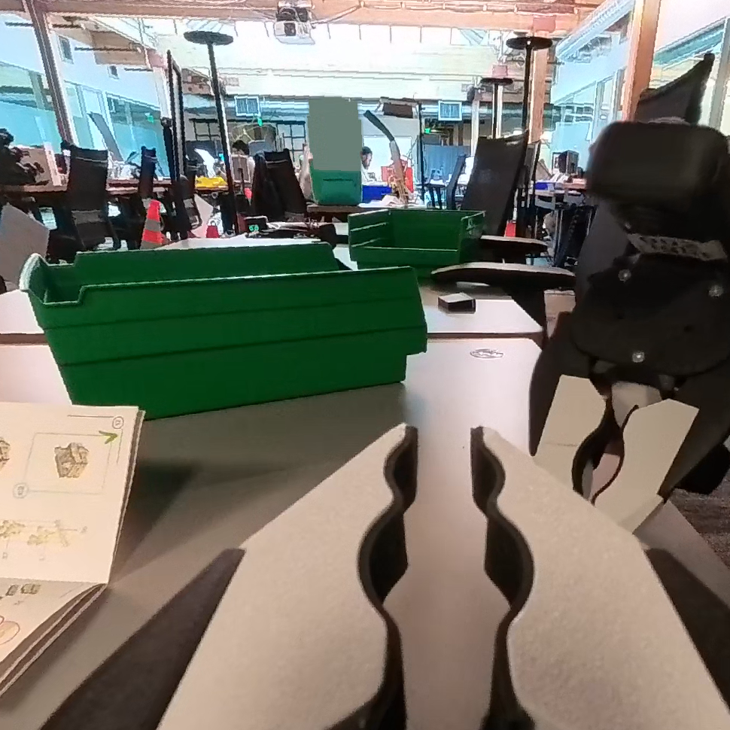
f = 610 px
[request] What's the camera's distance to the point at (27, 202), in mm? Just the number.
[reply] 4502
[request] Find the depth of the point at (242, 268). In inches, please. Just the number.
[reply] 27.3
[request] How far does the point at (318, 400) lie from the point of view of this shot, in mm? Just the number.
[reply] 531
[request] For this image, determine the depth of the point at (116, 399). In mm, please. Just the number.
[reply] 481
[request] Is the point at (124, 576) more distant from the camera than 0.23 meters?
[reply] yes
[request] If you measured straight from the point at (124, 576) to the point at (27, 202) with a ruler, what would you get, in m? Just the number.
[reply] 4.759
